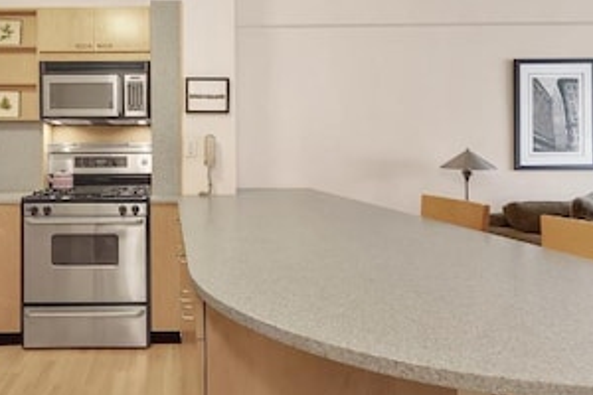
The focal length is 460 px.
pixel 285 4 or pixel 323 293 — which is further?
pixel 285 4

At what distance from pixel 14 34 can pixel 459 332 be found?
3311 mm

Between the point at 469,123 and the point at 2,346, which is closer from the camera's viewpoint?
the point at 2,346

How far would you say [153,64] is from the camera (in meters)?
2.96

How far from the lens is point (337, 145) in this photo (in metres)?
3.94

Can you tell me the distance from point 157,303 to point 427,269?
214cm

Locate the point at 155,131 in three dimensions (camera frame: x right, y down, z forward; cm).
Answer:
(-100, -47, 304)

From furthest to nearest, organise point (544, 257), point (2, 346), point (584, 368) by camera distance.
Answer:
point (2, 346)
point (544, 257)
point (584, 368)

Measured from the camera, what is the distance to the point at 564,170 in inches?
173

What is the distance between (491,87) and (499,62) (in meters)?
0.21

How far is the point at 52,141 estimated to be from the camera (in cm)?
305

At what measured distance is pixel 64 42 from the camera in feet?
9.33

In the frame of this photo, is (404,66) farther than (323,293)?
Yes

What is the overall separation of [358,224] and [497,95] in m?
2.88

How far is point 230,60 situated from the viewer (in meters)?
3.08

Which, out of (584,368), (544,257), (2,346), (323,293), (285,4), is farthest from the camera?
(285,4)

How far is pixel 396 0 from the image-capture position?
3.95 m

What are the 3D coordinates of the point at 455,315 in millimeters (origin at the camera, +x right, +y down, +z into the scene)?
(232, 185, 869)

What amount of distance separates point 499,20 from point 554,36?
0.45m

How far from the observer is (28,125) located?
3000mm

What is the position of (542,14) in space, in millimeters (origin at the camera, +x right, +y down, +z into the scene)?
(1809, -1478, 4226)

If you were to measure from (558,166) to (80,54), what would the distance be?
12.6ft

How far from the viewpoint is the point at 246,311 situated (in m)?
0.79
